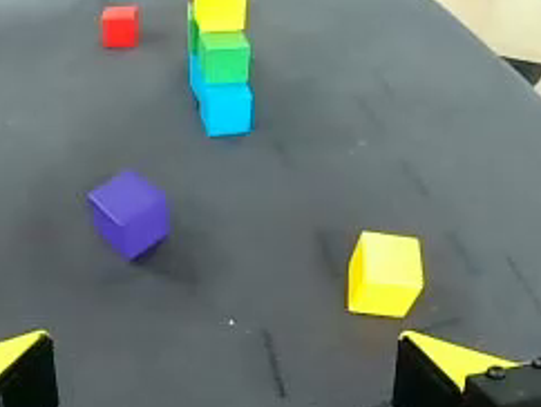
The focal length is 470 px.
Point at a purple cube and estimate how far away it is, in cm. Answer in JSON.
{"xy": [130, 206], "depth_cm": 22.9}
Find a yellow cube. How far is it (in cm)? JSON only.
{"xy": [385, 269], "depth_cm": 20.8}
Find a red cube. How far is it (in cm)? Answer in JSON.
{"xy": [121, 21], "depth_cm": 40.1}
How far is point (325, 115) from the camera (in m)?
0.347
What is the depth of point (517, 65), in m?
0.892
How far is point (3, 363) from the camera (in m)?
0.079
